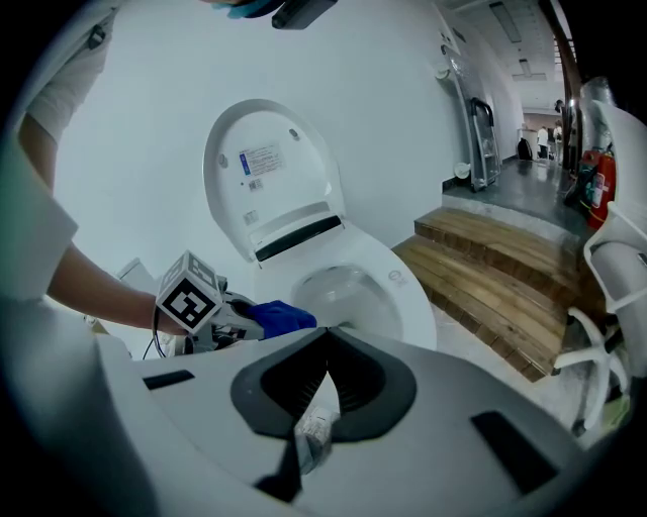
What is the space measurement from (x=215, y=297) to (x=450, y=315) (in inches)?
32.90

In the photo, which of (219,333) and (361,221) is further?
(361,221)

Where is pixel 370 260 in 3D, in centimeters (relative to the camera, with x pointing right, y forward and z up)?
(11.6, 38.8, -1.6)

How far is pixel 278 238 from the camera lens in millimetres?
481

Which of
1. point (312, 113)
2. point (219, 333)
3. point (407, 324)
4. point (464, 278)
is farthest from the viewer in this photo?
point (464, 278)

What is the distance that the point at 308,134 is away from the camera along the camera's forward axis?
0.463 m

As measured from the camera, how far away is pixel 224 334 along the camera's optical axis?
19.4 centimetres

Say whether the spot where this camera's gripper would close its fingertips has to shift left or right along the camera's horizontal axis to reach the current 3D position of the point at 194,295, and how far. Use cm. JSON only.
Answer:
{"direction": "left", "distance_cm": 15.0}

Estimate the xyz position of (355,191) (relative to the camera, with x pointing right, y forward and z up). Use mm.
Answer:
(148, 727, 316)

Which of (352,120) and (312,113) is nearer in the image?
(312,113)

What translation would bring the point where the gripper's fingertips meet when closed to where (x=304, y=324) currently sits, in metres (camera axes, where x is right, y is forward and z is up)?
(-0.031, 0.151, -0.074)

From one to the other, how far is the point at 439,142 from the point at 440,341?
1.249 metres

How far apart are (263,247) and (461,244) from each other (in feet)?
3.258

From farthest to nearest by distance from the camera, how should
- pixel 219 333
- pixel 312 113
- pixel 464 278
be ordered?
pixel 464 278 > pixel 312 113 > pixel 219 333

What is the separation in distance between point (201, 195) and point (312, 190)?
434 millimetres

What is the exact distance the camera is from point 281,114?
0.432m

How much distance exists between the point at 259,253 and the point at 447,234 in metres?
0.987

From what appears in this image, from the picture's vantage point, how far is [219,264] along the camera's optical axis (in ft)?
1.918

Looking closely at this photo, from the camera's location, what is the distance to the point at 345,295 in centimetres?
54.1

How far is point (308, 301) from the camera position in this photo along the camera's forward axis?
0.504 m

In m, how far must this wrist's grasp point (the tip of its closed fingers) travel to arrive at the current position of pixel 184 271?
0.163

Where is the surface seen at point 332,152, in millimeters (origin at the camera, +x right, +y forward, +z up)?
(20, 452, 336)

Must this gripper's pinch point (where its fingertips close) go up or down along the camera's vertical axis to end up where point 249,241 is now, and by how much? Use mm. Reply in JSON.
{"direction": "up", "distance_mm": 95}

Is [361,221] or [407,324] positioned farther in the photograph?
[361,221]

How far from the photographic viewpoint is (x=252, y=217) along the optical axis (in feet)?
1.594

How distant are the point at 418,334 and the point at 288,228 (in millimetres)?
466

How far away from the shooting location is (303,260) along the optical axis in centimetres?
46.1
